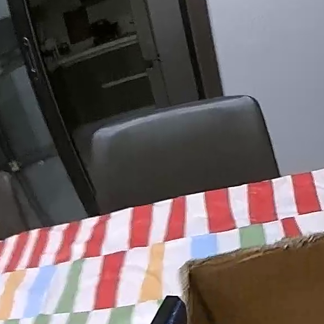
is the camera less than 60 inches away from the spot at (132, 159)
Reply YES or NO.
YES

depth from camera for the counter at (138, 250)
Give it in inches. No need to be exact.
20

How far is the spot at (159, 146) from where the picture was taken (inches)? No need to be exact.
27

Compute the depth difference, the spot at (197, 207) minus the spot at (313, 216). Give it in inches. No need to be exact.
4

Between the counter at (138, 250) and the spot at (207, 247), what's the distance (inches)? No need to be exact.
4

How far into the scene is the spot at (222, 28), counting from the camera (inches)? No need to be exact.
45

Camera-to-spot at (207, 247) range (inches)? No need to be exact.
18

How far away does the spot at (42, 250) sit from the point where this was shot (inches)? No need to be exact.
23

